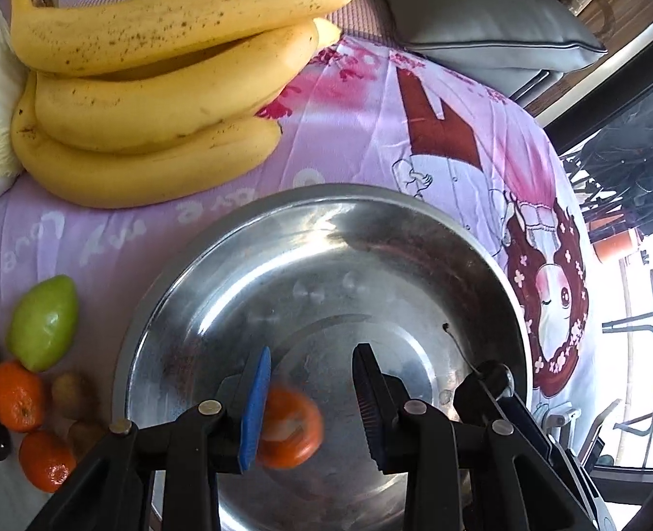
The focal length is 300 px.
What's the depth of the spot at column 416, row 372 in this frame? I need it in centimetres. 16.3 cm
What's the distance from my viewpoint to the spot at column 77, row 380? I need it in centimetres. 9.8 cm
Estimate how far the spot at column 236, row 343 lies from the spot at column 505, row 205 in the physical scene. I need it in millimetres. 238 mm
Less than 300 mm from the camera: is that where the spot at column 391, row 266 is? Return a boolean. True
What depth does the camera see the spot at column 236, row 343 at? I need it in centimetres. 13.7 cm
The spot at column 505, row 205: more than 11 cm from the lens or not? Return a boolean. True
